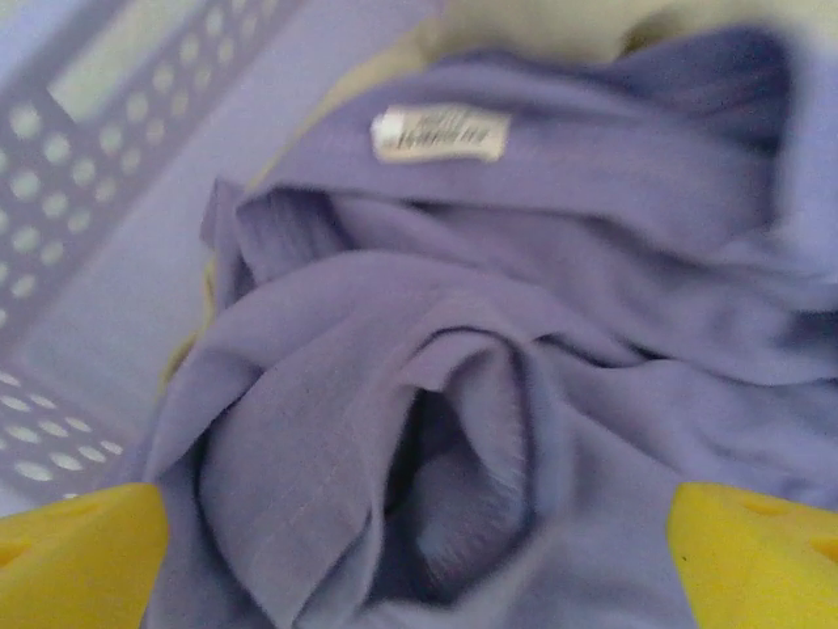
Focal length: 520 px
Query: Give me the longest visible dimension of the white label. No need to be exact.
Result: 4 cm.
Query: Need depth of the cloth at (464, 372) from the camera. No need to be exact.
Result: 10 cm.
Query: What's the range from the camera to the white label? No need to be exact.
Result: 17 cm.
